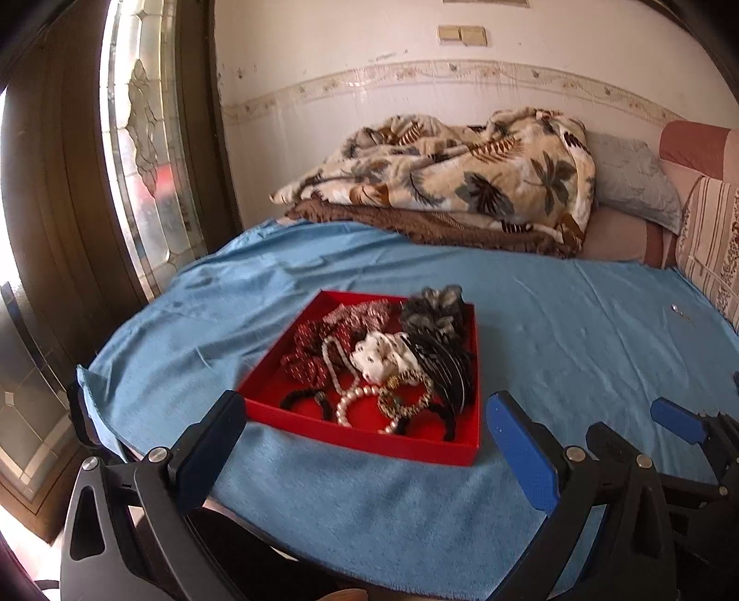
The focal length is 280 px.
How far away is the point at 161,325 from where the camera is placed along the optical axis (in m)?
0.441

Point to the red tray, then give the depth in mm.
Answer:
(296, 419), 241 mm

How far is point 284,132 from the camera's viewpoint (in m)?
1.008

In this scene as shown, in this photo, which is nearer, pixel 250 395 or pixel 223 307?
pixel 250 395

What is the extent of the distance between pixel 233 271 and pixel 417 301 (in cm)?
47.3

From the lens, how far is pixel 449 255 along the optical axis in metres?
0.623

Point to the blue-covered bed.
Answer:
(578,324)

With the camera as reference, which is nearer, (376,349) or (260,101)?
(376,349)

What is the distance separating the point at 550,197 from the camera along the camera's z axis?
1.804ft

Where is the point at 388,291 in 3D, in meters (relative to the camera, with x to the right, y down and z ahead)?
(0.036, -0.031, 0.498)

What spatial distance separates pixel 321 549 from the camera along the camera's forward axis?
0.169m

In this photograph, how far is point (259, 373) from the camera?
30.1 cm

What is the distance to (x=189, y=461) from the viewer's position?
6.1 cm

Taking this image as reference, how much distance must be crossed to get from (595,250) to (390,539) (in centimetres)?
81.0

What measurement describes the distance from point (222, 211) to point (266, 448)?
1.196 metres

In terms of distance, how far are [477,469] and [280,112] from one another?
132.5cm

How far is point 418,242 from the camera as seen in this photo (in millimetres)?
708

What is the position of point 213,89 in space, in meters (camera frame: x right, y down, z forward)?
(-0.690, -0.980, 0.836)

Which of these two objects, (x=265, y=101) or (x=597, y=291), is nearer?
(x=597, y=291)
